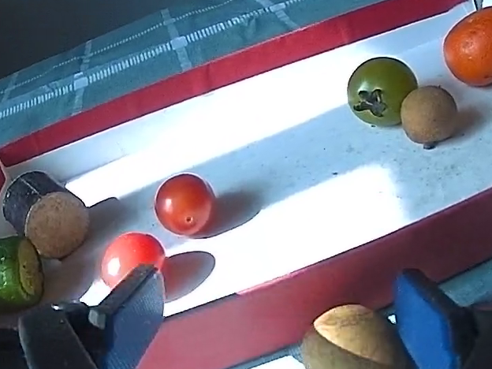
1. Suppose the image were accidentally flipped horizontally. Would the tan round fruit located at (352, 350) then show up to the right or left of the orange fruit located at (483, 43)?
right
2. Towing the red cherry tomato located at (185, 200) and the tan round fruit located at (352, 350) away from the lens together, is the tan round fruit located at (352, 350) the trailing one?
yes
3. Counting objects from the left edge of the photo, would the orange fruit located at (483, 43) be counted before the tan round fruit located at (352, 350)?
no
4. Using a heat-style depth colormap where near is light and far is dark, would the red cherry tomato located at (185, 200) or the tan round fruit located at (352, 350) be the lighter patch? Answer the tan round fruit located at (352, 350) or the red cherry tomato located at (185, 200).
the tan round fruit
